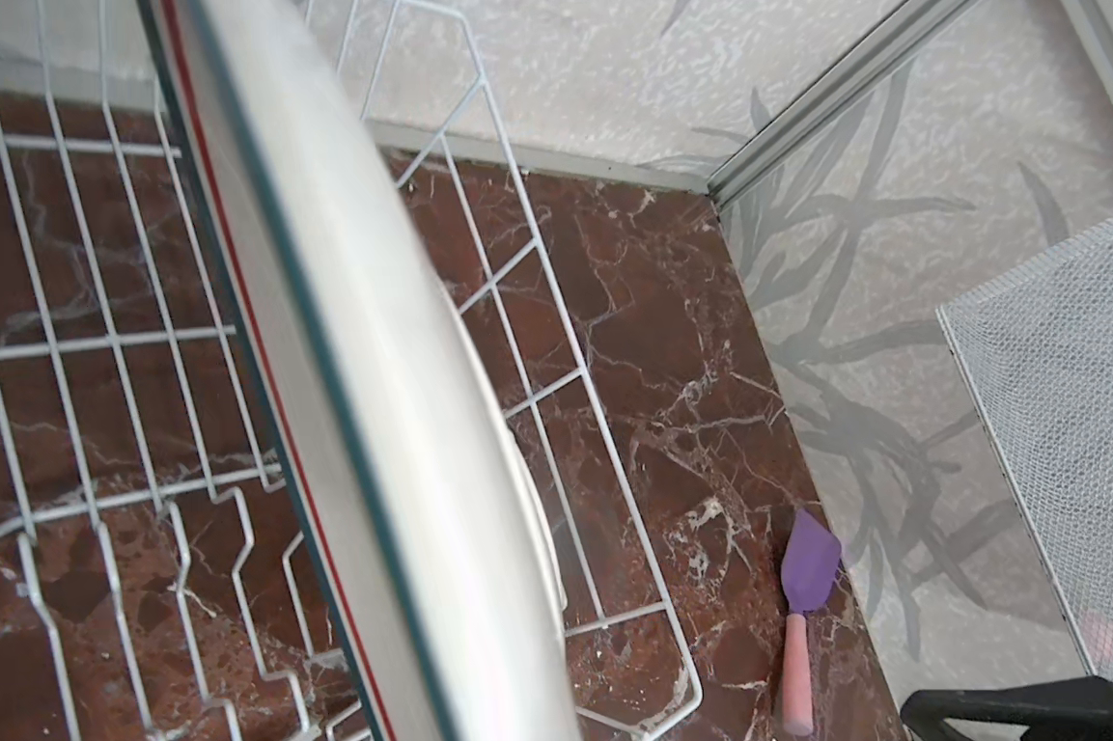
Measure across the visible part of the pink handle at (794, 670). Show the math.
Real size: about 10.2 cm
Opposite edges: (792, 614), (798, 735)
Size in the image = sqrt((798 - 792)^2 + (735 - 614)^2) = 121 px
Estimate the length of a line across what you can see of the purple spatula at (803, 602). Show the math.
Real size: about 19.6 cm
Opposite edges: (784, 728), (817, 521)
Size in the image = sqrt((817 - 784)^2 + (728 - 521)^2) = 210 px
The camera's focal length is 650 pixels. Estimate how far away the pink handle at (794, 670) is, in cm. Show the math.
Distance = focal length * real size / size in the image = 650 * 10.2 / 121 = 54.8 cm
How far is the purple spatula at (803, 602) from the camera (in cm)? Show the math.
Distance = focal length * real size / size in the image = 650 * 19.6 / 210 = 60.7 cm
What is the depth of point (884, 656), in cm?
77.2
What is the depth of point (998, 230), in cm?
63.3
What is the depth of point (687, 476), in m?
0.608
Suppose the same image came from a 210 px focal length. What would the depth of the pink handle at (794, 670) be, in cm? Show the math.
Distance = focal length * real size / size in the image = 210 * 10.2 / 121 = 17.7 cm
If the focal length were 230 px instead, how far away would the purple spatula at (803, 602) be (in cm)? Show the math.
Distance = focal length * real size / size in the image = 230 * 19.6 / 210 = 21.5 cm
